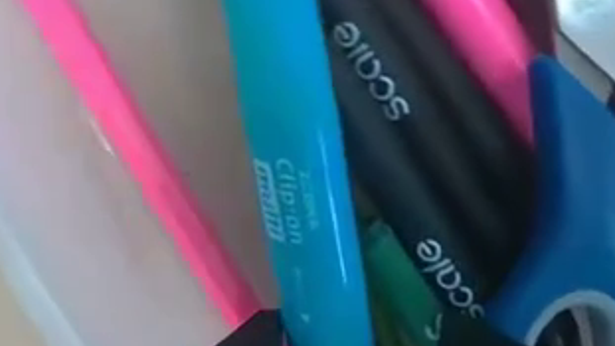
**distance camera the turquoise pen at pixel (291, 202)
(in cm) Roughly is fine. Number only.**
9

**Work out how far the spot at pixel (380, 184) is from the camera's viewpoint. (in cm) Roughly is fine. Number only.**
11

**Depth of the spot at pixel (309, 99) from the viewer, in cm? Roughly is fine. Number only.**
9

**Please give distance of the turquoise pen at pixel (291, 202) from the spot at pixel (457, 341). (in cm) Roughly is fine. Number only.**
3

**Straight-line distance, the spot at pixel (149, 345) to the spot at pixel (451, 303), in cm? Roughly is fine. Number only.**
6

